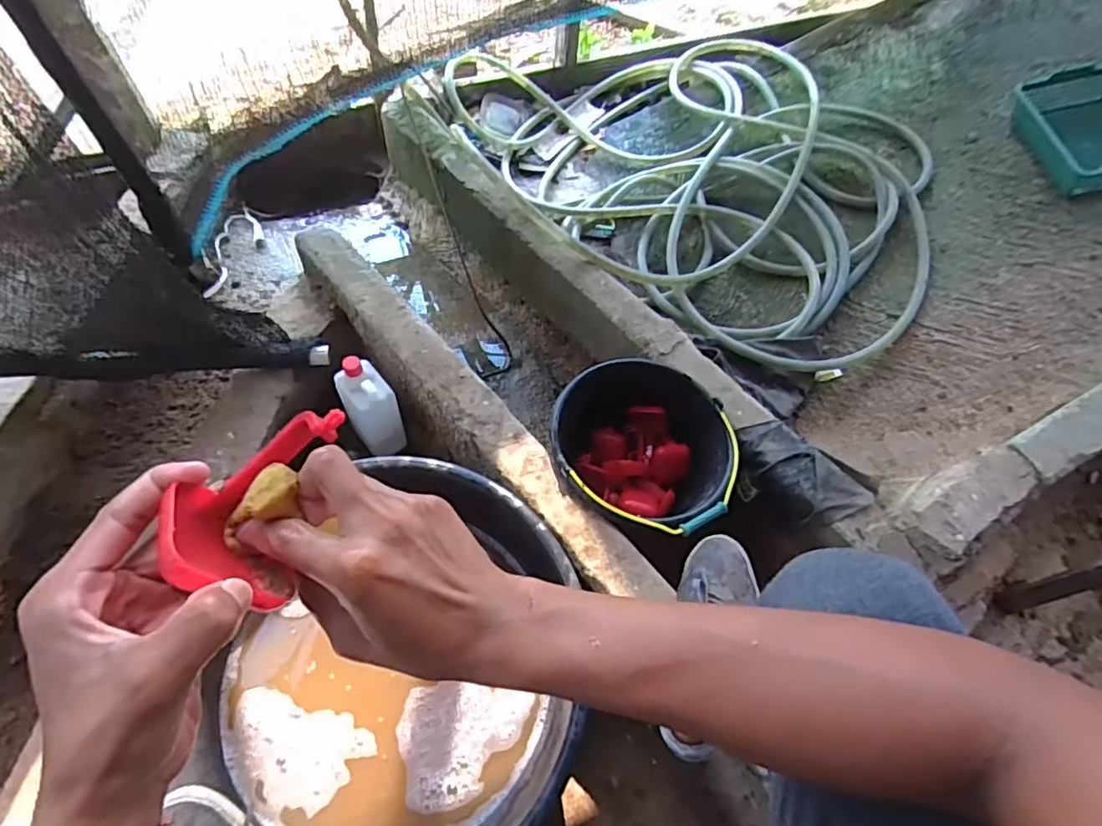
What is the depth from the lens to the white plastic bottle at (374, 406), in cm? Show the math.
Edges: (347, 356), (394, 454)
True size across the line of sight ≈ 18.8 cm
Apparent size = √((394 − 347)² + (454 − 356)²) = 109 px
Focal length ≈ 590 px
Distance from the camera = focal length × true size / apparent size = 590 × 18.8 / 109 = 101.8 cm
